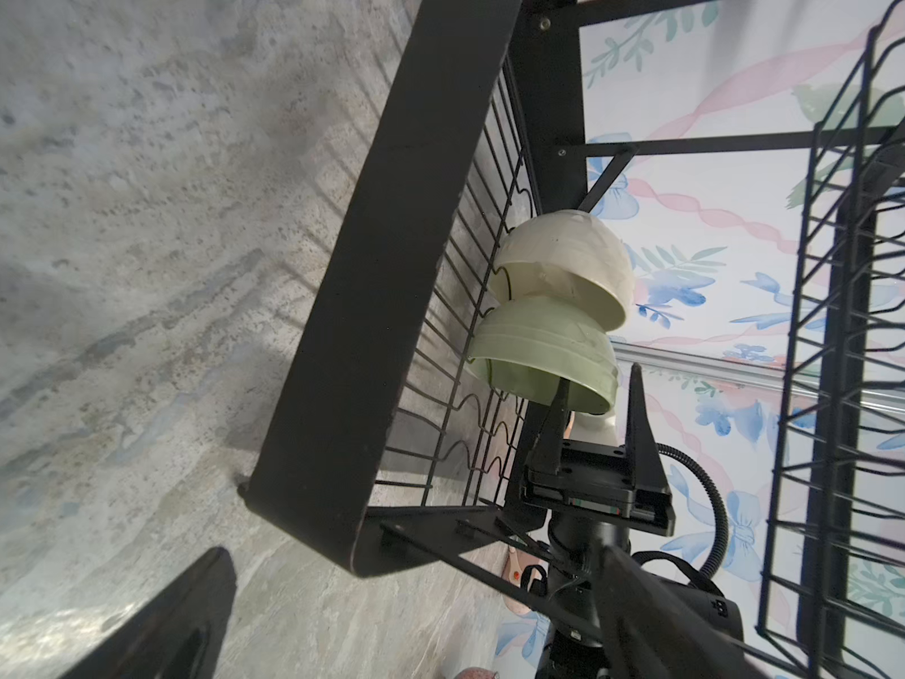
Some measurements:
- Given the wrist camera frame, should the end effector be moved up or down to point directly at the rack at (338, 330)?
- Up.
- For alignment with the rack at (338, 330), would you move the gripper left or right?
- Left.
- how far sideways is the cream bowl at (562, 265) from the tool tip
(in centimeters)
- Right: 10.0 centimeters.
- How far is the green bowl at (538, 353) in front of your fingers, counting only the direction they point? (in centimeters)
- 15.2 centimeters.
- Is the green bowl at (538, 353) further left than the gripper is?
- No.
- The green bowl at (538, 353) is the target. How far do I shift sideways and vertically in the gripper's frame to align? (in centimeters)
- Right: 7.8 centimeters, down: 2.5 centimeters.
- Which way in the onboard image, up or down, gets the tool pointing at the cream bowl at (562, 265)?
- Up.
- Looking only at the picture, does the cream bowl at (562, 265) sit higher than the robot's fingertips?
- Yes.
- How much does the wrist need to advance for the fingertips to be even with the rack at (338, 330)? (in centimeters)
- 5.9 centimeters.
